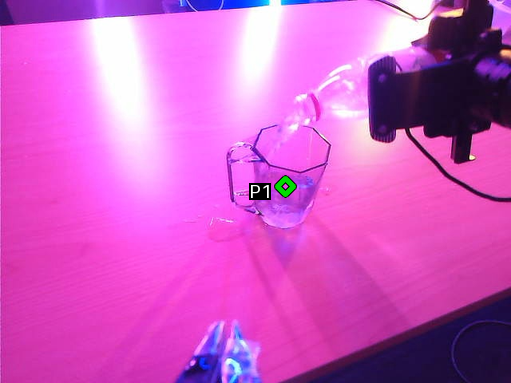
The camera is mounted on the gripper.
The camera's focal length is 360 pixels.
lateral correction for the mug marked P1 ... Right
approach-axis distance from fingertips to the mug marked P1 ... 0.262 m
